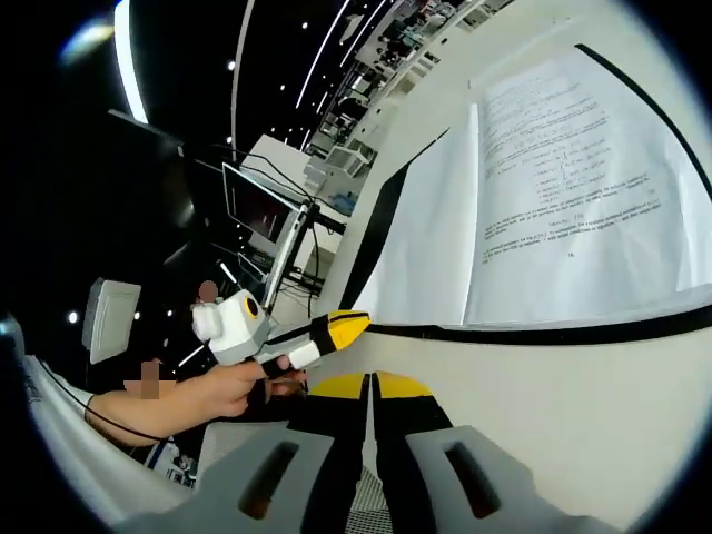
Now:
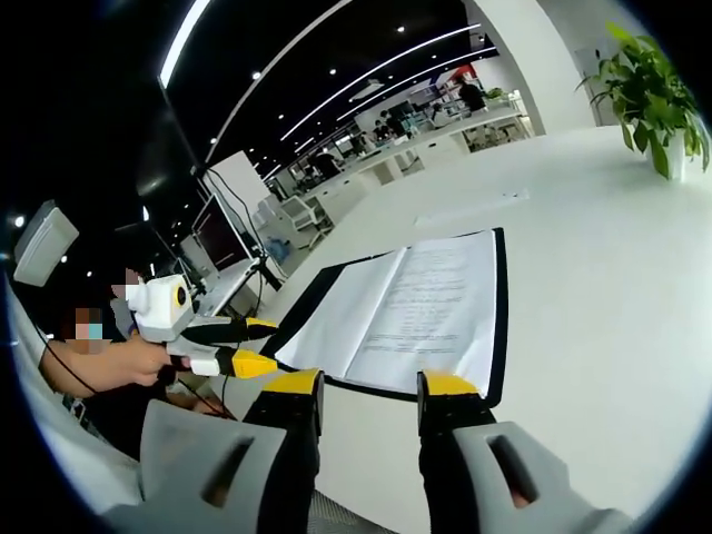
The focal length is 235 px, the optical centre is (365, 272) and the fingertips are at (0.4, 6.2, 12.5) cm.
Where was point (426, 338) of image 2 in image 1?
[597, 196]
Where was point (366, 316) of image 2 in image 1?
[466, 202]
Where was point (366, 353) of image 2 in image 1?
[494, 261]
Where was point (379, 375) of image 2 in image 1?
[533, 297]
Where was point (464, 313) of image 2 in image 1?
[628, 136]
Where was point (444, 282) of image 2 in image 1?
[562, 109]
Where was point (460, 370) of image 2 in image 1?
[692, 235]
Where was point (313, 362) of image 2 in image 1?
[403, 310]
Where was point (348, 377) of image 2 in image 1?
[473, 320]
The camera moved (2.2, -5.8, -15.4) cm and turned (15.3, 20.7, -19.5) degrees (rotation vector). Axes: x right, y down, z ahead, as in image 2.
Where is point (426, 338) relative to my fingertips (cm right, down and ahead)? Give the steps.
Same point in image 1: (597, 196)
Lens distortion: too large to triangulate
Depth by eye: about 27.2 cm
Right of the camera: about 7.4 cm
Down from the camera: about 8.1 cm
Offset = (right, down, depth) - fingertips = (7.4, 8.1, 27.2) - (0.4, 6.2, 12.5) = (7.0, 1.9, 14.7) cm
Would the fingertips close on that exact spot? no
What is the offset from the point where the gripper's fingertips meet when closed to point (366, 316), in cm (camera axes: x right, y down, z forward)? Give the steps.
Same point in image 1: (466, 202)
Lens distortion: too large to triangulate
Depth by eye: about 37.6 cm
Right of the camera: about 0.2 cm
Down from the camera: about 7.2 cm
Offset = (right, down, depth) - fingertips = (0.2, 7.2, 37.6) - (0.4, 6.2, 12.5) = (-0.2, 1.0, 25.1) cm
Would the fingertips close on that exact spot? no
